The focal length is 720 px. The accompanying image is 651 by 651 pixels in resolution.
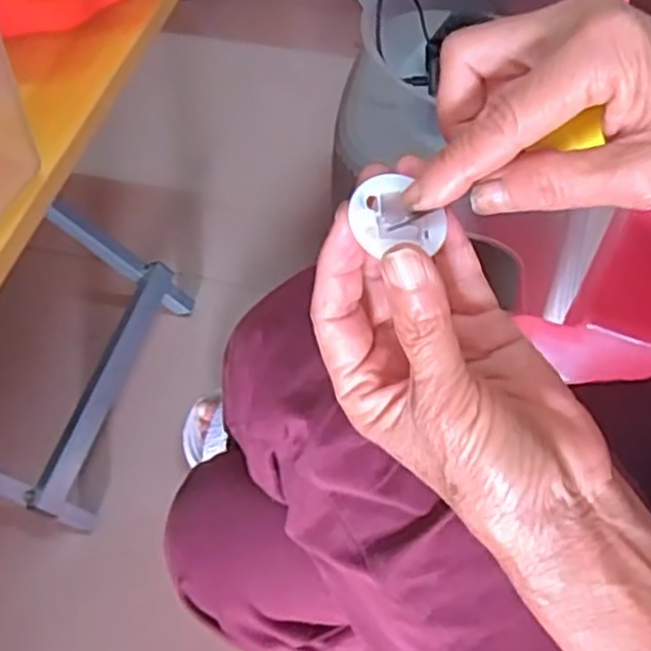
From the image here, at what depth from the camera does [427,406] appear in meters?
0.230

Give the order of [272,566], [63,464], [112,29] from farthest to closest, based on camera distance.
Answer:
[63,464]
[112,29]
[272,566]

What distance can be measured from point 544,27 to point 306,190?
2.792 feet

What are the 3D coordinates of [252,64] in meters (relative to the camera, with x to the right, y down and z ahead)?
(-0.118, -0.419, 1.131)

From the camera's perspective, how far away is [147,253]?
0.975 metres

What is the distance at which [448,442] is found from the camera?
0.231 meters

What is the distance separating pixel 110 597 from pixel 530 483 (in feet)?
2.244

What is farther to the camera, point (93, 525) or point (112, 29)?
point (93, 525)

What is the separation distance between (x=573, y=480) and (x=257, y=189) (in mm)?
863

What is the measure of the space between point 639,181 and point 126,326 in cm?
72.1

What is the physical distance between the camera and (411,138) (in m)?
0.669

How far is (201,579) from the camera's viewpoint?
38.8 cm

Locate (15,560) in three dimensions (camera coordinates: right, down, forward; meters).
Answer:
(-0.318, 0.238, 0.835)

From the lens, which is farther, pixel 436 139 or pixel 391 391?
pixel 436 139

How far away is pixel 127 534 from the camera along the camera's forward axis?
0.831 m

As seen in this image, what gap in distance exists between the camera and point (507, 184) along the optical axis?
229 millimetres

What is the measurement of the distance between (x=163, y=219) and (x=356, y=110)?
399mm

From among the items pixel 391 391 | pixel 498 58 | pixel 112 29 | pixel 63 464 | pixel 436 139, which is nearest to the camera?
pixel 498 58

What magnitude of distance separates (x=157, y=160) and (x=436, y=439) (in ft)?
2.927

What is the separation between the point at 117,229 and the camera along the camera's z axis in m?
0.982

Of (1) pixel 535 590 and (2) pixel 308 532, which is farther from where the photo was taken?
(2) pixel 308 532

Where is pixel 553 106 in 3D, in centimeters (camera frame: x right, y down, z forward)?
(6.8, -6.5, 20.5)

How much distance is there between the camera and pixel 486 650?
31.0cm
